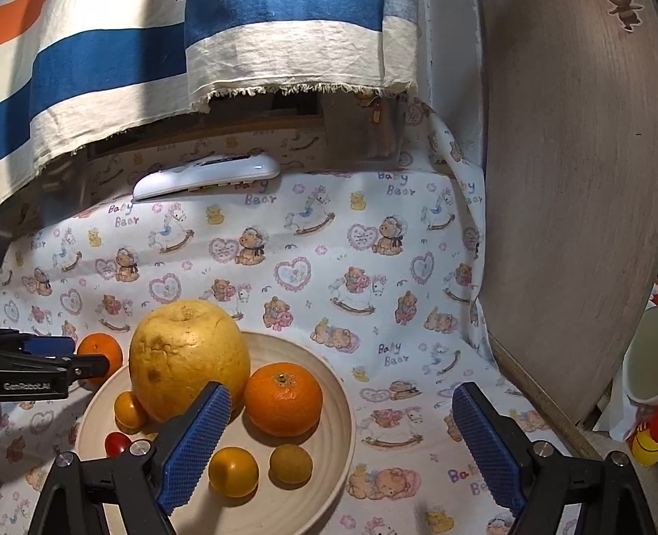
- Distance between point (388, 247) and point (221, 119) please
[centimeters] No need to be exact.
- ~28 cm
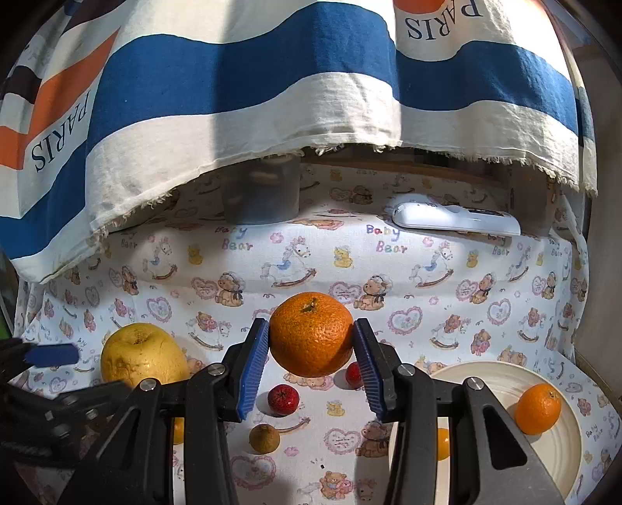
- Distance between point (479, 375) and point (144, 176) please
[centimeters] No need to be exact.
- ~31 cm
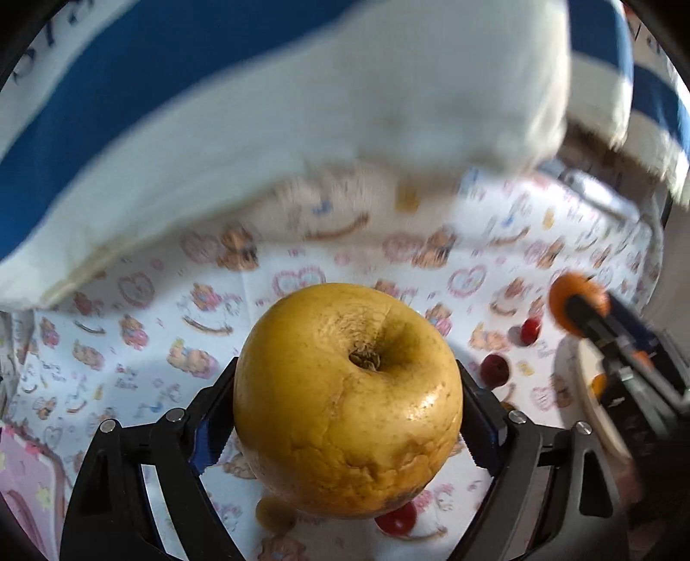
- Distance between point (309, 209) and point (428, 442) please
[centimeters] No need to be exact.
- ~13 cm
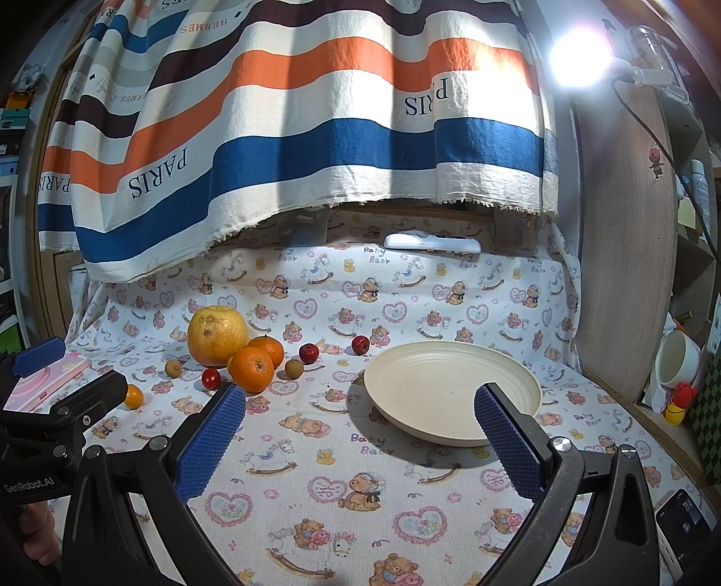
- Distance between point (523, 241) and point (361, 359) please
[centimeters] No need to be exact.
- ~32 cm
